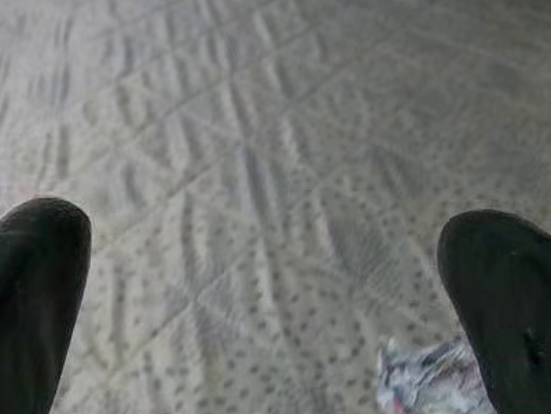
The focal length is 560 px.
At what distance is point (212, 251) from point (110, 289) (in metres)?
0.094

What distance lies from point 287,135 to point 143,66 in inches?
8.48

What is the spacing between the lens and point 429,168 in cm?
60.0

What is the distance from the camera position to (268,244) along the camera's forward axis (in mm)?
505

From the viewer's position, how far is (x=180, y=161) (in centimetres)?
57.0

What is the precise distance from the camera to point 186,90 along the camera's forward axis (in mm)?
662

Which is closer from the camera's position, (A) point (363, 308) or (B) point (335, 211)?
(A) point (363, 308)

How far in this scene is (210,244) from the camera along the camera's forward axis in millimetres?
498

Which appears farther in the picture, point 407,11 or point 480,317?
point 407,11

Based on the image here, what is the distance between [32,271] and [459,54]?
0.794 m

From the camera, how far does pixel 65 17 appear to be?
760mm

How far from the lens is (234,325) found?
1.451 ft

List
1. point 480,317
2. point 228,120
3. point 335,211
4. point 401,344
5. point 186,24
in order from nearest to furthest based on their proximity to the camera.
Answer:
1. point 480,317
2. point 401,344
3. point 335,211
4. point 228,120
5. point 186,24

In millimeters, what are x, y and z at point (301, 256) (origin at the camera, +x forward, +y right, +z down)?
(499, 22, 44)

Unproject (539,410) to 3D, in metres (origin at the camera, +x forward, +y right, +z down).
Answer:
(0.076, 0.034, 0.027)

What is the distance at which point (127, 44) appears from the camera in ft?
2.363

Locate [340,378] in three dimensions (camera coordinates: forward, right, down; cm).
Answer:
(42.1, 4.7, 12.8)

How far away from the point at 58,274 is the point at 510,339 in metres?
0.067

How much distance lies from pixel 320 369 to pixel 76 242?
1.178ft

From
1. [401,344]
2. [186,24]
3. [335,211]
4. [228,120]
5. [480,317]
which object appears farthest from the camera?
[186,24]

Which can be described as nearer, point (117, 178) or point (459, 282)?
point (459, 282)

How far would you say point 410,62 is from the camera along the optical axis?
751 mm

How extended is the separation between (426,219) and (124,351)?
306 mm
